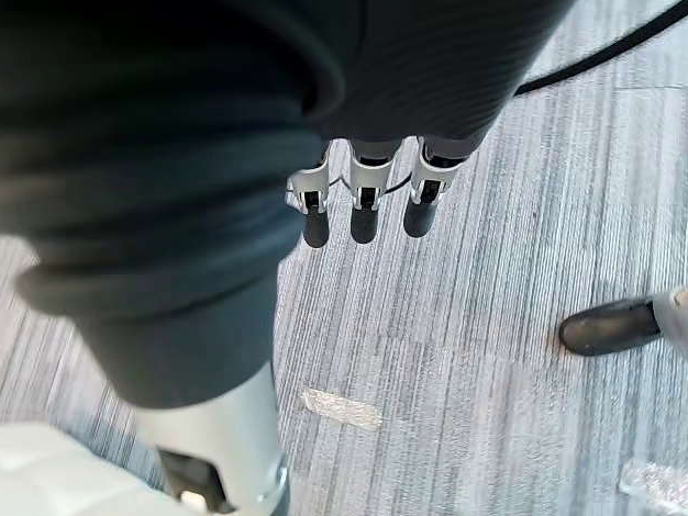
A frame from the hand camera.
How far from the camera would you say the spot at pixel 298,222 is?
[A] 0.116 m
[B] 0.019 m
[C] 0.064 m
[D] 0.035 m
C
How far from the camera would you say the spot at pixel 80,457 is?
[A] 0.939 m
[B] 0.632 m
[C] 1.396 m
B
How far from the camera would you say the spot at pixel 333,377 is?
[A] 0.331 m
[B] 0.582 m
B
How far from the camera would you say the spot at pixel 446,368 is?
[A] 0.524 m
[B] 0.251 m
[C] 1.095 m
A
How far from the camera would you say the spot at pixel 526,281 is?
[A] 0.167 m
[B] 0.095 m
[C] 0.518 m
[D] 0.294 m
C
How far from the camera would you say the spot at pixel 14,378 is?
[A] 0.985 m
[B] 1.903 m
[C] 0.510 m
A
